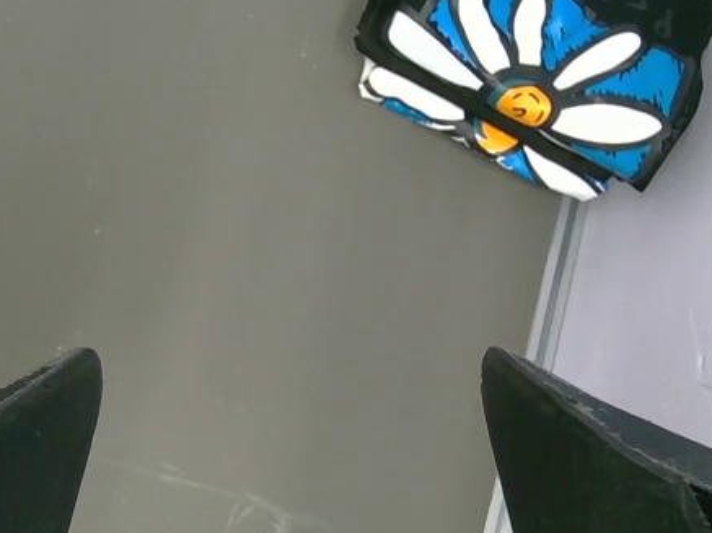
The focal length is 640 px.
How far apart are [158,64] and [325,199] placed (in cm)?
15.9

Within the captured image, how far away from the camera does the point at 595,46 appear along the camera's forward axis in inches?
18.83

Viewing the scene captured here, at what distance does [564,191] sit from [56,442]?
490mm

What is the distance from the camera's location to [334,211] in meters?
0.496

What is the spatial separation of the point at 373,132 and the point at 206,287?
184 millimetres

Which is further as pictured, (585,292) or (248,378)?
(585,292)

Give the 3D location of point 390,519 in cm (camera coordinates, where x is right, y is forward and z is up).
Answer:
(2.5, 48.1, -19.0)

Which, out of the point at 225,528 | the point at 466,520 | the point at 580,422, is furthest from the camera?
the point at 466,520

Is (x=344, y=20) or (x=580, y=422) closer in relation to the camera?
(x=580, y=422)

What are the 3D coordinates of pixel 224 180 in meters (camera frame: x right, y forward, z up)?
(-0.098, 0.469, 0.064)

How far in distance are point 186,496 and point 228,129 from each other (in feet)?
0.874

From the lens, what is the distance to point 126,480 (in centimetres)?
41.8

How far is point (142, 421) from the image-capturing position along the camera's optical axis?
1.400 feet

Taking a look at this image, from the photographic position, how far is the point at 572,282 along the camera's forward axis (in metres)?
0.562

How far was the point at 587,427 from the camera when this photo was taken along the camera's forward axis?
3.95 inches

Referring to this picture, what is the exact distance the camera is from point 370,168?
51.2cm

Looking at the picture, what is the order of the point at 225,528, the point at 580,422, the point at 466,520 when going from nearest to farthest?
the point at 580,422 < the point at 225,528 < the point at 466,520

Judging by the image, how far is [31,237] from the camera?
0.417 meters

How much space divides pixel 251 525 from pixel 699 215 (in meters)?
0.397

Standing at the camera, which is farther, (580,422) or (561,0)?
(561,0)

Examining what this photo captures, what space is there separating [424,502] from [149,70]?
386 millimetres

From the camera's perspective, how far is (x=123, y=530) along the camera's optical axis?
41.3cm

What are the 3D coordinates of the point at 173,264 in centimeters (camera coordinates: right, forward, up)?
(-13.1, 44.8, 0.1)
